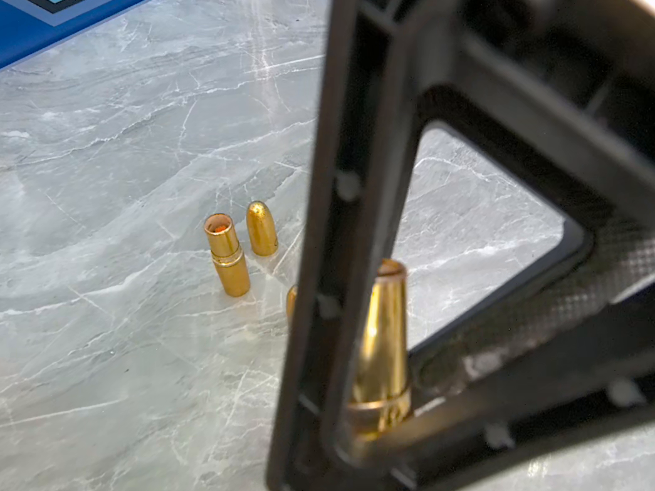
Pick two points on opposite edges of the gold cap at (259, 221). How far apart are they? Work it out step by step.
Physical size ~ 3.9 cm
Edge pixels: (256, 201), (266, 255)
Size in the image = sqrt((266 - 256)**2 + (255 - 201)**2) = 55 px
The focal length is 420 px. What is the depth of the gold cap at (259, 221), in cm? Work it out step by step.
Distance from the camera = focal length * physical size / size in the image = 420 * 3.9 / 55 = 29.8 cm
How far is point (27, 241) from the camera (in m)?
0.305
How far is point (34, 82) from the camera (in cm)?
41.6
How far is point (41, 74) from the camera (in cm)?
42.6
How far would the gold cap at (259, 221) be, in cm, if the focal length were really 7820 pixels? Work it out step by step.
Distance from the camera = focal length * physical size / size in the image = 7820 * 3.9 / 55 = 554.5 cm
